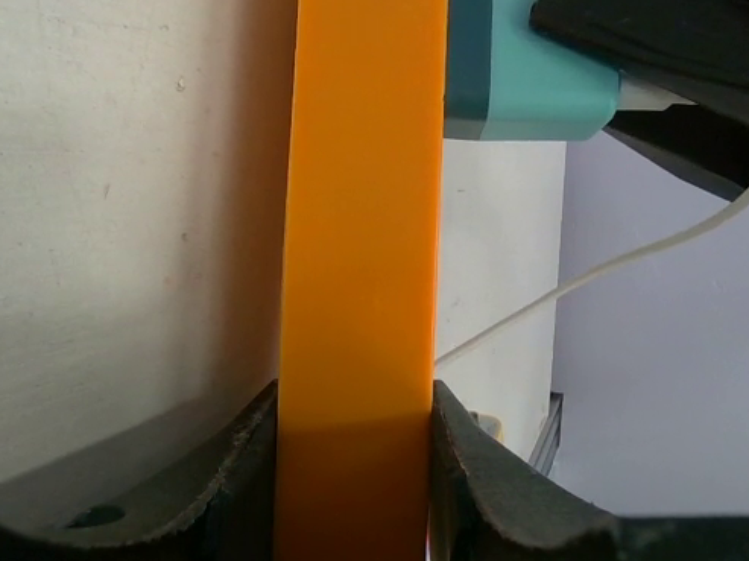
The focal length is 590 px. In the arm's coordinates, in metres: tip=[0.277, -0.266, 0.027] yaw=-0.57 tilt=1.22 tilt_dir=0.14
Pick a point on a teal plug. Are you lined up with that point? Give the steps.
Teal plug: pixel (520, 87)
Where the gripper would land, going straight down: (272, 373)
Offset right in the picture ≈ 0.025 m
Offset up in the picture ≈ 0.074 m
Picture right, in the arm's axes = (cos(yaw), sin(yaw)) = (cos(-0.57), sin(-0.57)) = (0.842, -0.540)
Picture up, in the arm's axes = (-sin(yaw), cos(yaw)) = (0.540, 0.842)
Move = offset right × picture right + offset up × picture up = 0.025 × (0.842, -0.540) + 0.074 × (0.540, 0.842) = (0.061, 0.049) m
Goal = tip + move = (0.277, -0.266) + (0.061, 0.049) = (0.338, -0.217) m
Length of the move = √(0.061² + 0.049²) = 0.078 m
Lined up (within 0.02 m)? 0.078 ≥ 0.02, so no
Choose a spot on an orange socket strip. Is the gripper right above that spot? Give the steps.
Orange socket strip: pixel (368, 111)
Where the gripper would land, going straight down: (272, 373)
Offset right in the picture ≈ -0.013 m (measured in the arm's xy plane; from this camera angle, the point appears right of the landing spot)
Offset up in the picture ≈ 0.065 m
Picture right, in the arm's axes = (cos(yaw), sin(yaw)) = (cos(-0.57), sin(-0.57)) = (0.842, -0.540)
Picture up, in the arm's axes = (-sin(yaw), cos(yaw)) = (0.540, 0.842)
Move = offset right × picture right + offset up × picture up = -0.013 × (0.842, -0.540) + 0.065 × (0.540, 0.842) = (0.024, 0.062) m
Goal = tip + move = (0.277, -0.266) + (0.024, 0.062) = (0.301, -0.204) m
Length of the move = √(0.024² + 0.062²) = 0.066 m
Lined up (within 0.02 m)? 0.066 ≥ 0.02, so no
